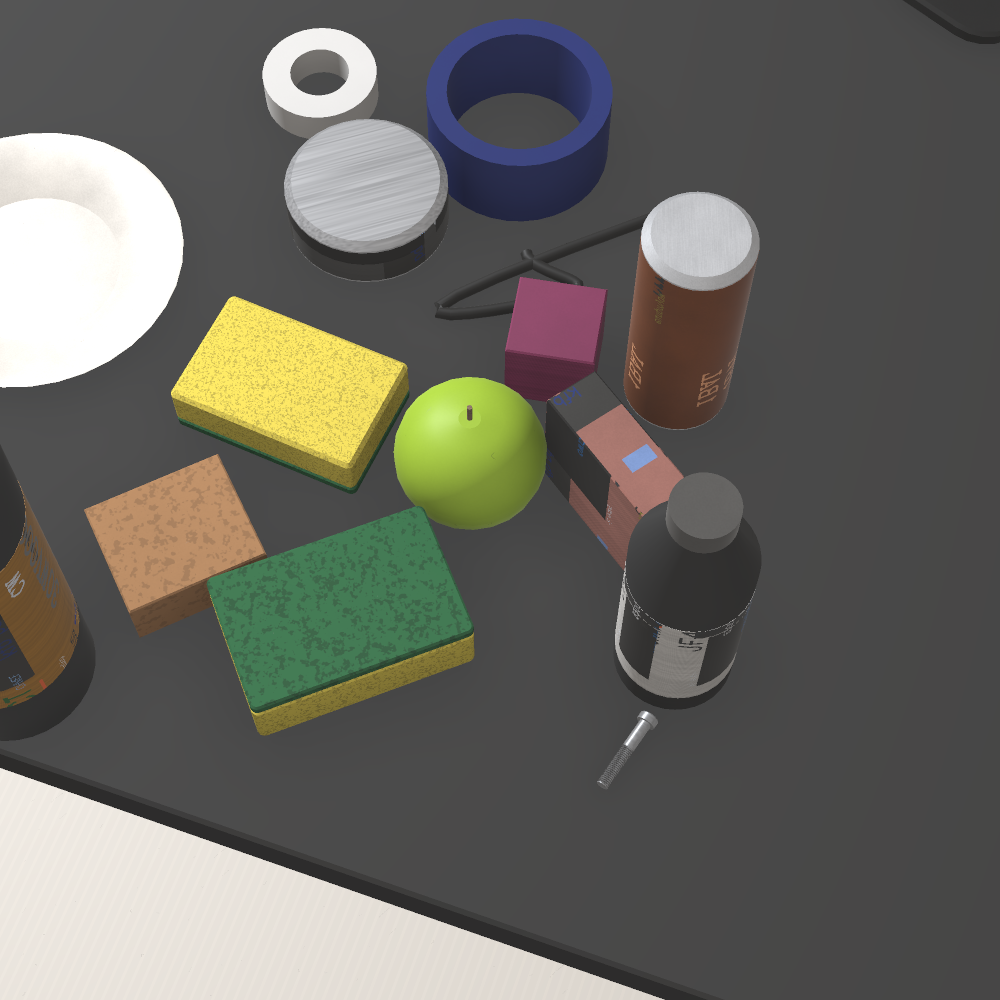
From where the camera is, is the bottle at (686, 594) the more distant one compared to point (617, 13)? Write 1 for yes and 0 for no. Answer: 0
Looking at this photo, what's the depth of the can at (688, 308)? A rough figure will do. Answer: approx. 840 mm
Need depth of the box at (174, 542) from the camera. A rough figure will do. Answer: approx. 880 mm
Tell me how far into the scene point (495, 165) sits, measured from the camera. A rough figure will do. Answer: approx. 960 mm
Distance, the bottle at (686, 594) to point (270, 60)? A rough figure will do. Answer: approx. 427 mm
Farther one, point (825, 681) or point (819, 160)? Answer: point (819, 160)
